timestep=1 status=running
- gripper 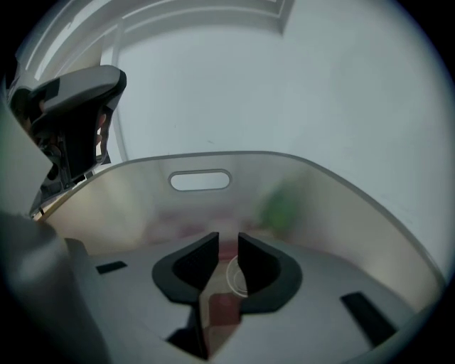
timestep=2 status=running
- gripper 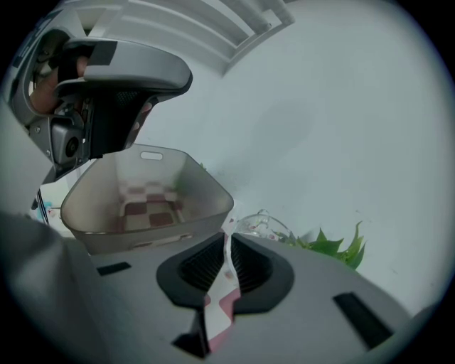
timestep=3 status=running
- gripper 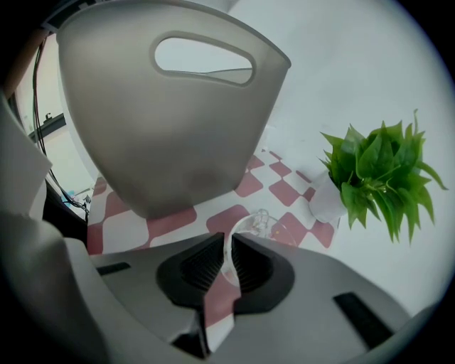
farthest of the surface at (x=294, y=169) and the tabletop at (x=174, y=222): surface at (x=294, y=169)
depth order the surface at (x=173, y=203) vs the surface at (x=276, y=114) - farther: surface at (x=276, y=114)
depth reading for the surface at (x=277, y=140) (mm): 425
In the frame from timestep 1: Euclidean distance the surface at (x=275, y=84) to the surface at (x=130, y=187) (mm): 667
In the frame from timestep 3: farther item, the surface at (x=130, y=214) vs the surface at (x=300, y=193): surface at (x=300, y=193)
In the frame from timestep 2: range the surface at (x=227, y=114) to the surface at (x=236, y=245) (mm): 691
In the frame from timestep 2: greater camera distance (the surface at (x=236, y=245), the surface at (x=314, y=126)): surface at (x=314, y=126)
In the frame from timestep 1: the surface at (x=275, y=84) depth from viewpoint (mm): 405
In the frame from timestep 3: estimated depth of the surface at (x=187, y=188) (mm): 149
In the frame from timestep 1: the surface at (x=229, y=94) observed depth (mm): 421
